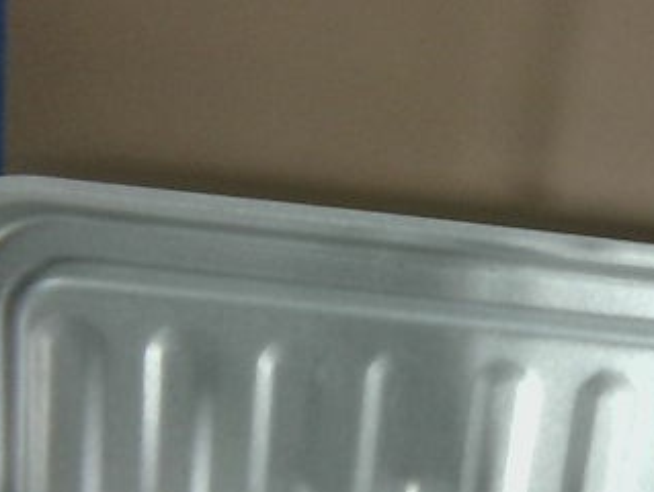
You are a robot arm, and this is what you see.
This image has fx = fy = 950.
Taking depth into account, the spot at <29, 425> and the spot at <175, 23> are 0.078 metres apart.
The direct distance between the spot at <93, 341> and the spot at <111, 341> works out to 0.003 metres.
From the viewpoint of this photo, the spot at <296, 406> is 0.179 metres away.
